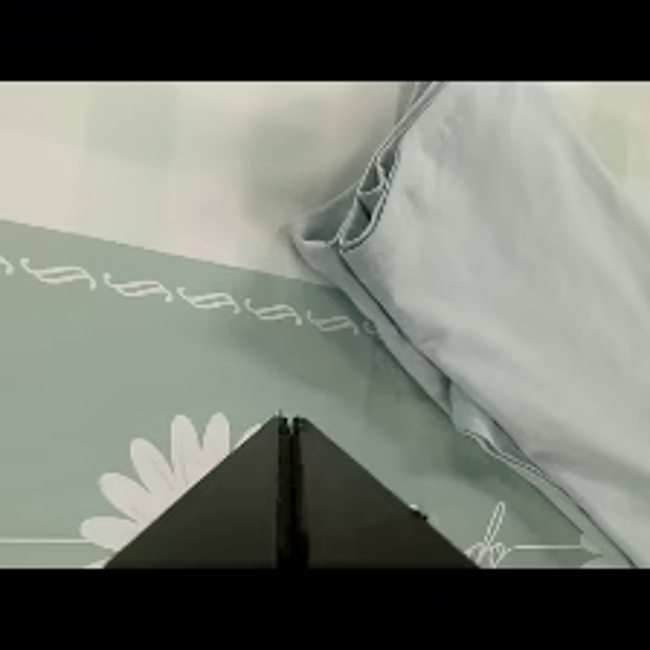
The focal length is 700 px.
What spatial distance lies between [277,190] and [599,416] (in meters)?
0.243

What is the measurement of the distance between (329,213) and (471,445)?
0.156 metres

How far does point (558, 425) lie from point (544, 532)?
6.9 cm

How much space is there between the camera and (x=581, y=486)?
1.392 feet

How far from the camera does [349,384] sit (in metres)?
0.363

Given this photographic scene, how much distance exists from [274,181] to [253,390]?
0.105 m

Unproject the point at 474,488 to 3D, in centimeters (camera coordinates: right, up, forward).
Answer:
(9.8, -8.7, 39.9)

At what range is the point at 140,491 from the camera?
30.8cm

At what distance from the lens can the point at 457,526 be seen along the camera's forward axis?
39.2 cm

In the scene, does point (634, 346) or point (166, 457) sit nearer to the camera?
point (166, 457)

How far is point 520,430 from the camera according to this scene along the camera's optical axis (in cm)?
40.1

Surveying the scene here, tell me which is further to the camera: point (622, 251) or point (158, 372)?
point (622, 251)

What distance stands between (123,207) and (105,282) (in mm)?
35

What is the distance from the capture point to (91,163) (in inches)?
12.08

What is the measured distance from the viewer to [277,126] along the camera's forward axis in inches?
13.82

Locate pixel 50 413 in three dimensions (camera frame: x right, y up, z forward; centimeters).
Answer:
(-10.6, -3.3, 29.3)

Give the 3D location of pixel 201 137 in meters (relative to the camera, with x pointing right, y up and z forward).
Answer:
(-0.048, 0.095, 0.332)

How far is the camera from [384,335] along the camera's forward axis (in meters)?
0.375

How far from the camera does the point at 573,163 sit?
0.434 metres

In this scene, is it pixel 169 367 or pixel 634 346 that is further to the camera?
pixel 634 346

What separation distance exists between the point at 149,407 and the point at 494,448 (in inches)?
7.76
